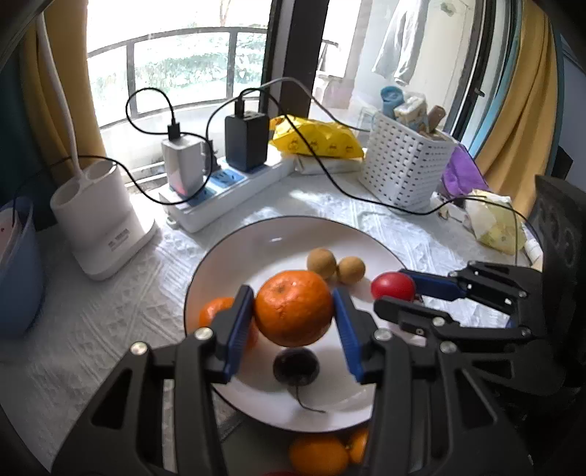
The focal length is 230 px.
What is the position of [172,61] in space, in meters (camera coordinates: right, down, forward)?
(-0.194, -0.286, 0.244)

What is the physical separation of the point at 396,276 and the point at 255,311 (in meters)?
0.098

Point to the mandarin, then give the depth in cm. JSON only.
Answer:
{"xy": [293, 308], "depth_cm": 10.0}

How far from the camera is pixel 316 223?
208mm

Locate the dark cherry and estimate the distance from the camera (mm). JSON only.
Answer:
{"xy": [296, 366], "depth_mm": 114}

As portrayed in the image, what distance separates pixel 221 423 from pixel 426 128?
0.359 m

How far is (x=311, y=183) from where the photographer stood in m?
0.304

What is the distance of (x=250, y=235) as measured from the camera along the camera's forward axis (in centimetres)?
19.1

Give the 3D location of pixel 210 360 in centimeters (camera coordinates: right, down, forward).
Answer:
(-2.9, 4.4, 6.8)

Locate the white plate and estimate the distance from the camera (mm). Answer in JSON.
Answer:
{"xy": [227, 256], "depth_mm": 175}

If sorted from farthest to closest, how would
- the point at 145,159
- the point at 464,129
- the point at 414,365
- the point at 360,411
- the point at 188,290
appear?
the point at 464,129 → the point at 145,159 → the point at 188,290 → the point at 360,411 → the point at 414,365

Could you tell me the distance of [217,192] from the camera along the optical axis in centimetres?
22.5

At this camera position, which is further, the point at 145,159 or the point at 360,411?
the point at 145,159

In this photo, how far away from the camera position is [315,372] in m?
0.114

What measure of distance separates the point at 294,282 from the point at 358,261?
86 mm

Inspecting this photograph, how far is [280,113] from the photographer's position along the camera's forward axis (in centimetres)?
32.6

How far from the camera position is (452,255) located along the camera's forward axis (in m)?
0.236

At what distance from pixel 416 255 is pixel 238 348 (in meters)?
0.224

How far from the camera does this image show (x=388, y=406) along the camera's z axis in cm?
4.4

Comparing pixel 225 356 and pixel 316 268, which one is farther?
pixel 316 268
